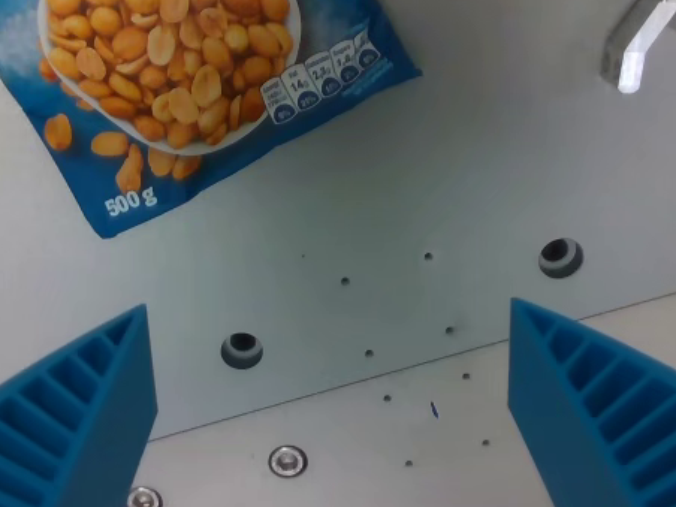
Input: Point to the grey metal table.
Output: (467,114)
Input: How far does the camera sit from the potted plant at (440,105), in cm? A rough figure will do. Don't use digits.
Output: No potted plant visible
